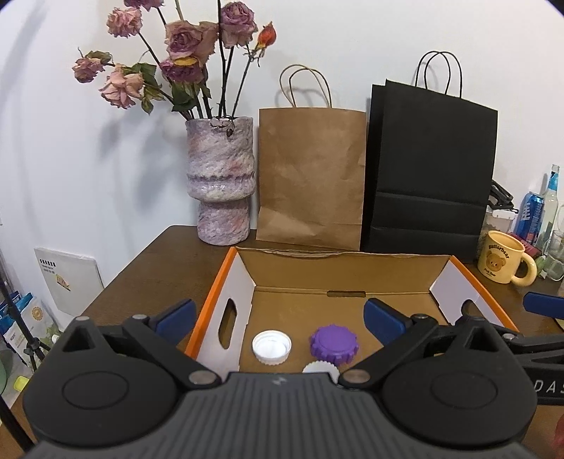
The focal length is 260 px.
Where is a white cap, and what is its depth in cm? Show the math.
Pixel: (271, 347)
Opposite edges: (251, 347), (291, 347)
Size in the image = 291 - 251 = 40 px
Actual size: about 4.2 cm
Distance from the camera = focal length * actual size / size in the image = 260 * 4.2 / 40 = 27.3 cm
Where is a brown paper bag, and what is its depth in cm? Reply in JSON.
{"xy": [310, 177], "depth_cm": 47.6}
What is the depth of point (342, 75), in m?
0.447
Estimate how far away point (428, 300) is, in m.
0.352
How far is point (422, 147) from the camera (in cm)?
39.0
